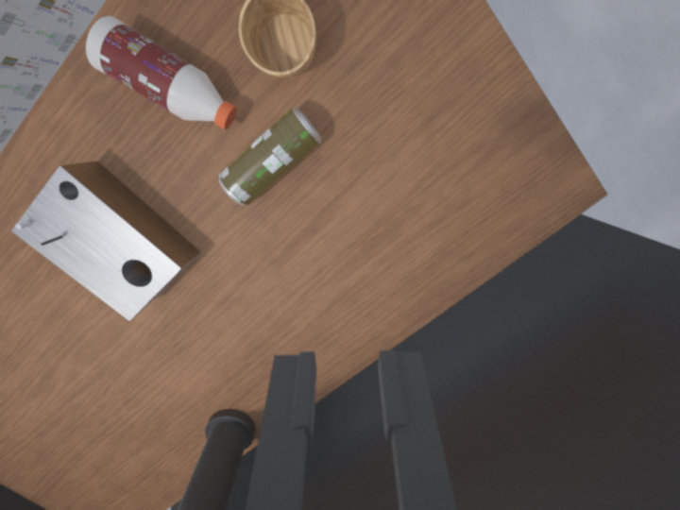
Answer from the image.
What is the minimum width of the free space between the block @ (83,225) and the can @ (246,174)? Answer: 113 mm
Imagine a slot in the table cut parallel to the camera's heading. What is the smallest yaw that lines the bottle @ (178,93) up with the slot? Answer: 61 deg
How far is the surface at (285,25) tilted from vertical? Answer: 90 deg
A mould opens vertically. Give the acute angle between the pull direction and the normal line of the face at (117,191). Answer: 90 deg
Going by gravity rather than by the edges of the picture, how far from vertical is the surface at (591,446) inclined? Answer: 0 deg
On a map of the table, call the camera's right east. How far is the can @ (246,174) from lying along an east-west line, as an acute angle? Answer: 39 deg
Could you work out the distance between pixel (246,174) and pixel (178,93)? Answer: 111 mm
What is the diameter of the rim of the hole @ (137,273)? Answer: 41 mm
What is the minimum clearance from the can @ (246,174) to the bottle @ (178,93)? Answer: 32 mm
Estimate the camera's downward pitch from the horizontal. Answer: 69 deg
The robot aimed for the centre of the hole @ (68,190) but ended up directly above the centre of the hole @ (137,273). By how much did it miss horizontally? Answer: 125 mm
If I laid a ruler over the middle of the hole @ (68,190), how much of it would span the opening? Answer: 24 mm
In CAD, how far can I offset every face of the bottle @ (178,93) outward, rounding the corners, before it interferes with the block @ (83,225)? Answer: 117 mm
